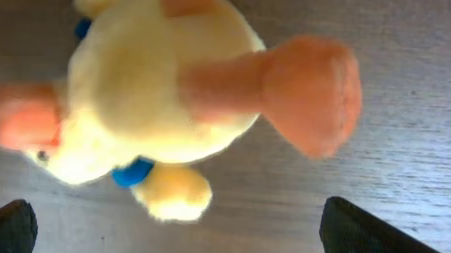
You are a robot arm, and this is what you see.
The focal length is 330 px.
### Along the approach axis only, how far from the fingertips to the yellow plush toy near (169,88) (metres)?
0.016 metres

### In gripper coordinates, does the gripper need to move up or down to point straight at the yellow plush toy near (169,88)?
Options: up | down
up

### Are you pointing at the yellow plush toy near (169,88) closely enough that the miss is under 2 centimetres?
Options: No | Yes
No

